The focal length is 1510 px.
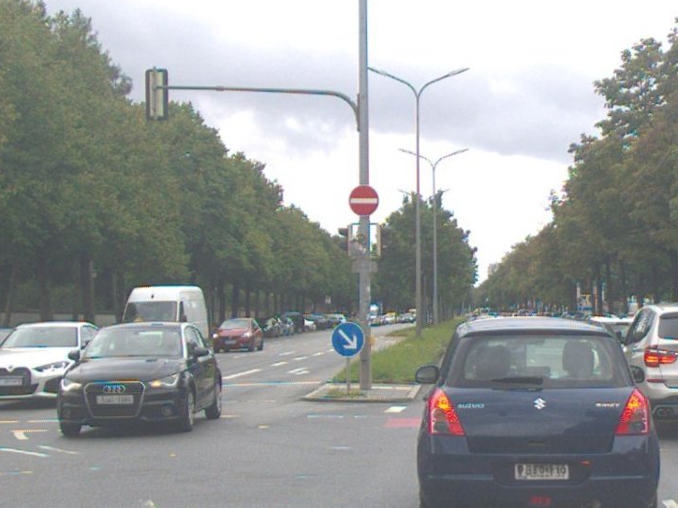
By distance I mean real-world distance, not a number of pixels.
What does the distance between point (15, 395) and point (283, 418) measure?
7128mm

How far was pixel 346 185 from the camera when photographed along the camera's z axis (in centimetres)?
2985

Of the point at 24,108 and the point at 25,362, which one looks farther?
the point at 24,108

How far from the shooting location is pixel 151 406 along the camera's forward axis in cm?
1958

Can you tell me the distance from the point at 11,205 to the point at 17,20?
12.7 metres

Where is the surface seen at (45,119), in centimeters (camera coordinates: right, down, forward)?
(-925, -406, 4970)

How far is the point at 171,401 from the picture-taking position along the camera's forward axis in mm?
19818

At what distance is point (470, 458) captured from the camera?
9.67 m

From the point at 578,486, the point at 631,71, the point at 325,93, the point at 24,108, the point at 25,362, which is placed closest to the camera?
the point at 578,486

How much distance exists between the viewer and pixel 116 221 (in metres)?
59.7

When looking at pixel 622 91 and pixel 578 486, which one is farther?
pixel 622 91

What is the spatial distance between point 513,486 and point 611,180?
5703cm

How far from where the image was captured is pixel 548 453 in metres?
9.57

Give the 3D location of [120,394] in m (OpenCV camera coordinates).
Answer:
(-2.75, 1.70, 19.61)

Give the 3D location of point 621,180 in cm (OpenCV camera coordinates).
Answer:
(1091, -274, 5792)

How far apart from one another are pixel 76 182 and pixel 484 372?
160 feet

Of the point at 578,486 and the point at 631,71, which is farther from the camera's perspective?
the point at 631,71

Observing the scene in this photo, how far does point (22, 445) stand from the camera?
1898cm

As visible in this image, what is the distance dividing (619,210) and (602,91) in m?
5.74

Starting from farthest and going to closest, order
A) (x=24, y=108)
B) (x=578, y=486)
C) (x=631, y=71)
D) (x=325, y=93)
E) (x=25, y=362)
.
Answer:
(x=631, y=71) → (x=24, y=108) → (x=325, y=93) → (x=25, y=362) → (x=578, y=486)

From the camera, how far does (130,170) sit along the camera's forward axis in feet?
227

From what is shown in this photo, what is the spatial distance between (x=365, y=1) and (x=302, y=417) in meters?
10.4

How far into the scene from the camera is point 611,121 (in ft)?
211
